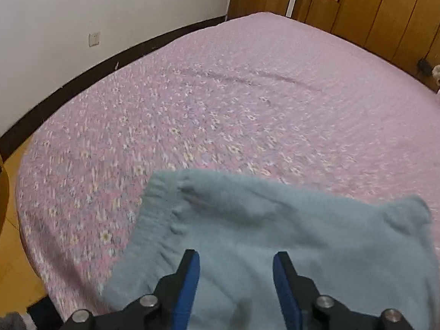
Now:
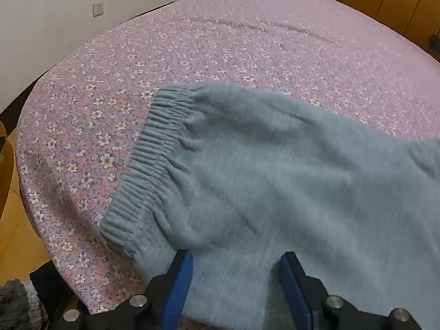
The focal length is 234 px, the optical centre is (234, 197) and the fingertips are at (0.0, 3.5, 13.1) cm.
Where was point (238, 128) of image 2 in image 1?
[221, 215]
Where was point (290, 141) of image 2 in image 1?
[268, 223]
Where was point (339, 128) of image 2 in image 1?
[314, 206]
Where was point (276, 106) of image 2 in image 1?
[255, 191]
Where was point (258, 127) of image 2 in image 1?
[239, 213]
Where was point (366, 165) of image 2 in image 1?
[338, 239]
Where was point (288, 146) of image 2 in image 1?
[266, 228]
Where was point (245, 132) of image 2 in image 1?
[228, 218]
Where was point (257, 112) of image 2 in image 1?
[238, 200]
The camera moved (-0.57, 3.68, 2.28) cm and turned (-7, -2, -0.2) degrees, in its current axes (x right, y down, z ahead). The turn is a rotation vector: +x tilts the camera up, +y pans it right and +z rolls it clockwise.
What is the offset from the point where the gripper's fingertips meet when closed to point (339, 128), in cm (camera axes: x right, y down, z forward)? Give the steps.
In image 1: (314, 206)
Lens distortion: too large to triangulate
Depth ≈ 15.2 cm
Right of the camera ≈ 7.6 cm
Down from the camera ≈ -5.0 cm
Offset = (right, down, depth) − fingertips = (7.6, -5.0, 15.2) − (0.0, 3.5, 13.1) = (7.6, -8.5, 2.1) cm
Between the fingers? no
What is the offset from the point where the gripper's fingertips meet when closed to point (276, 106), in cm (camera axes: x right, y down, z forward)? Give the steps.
In image 1: (255, 191)
Lens distortion: too large to triangulate
Depth ≈ 14.5 cm
Right of the camera ≈ 2.8 cm
Down from the camera ≈ -6.0 cm
Offset = (right, down, depth) − fingertips = (2.8, -6.0, 14.5) − (0.0, 3.5, 13.1) = (2.8, -9.5, 1.4) cm
Between the fingers? no
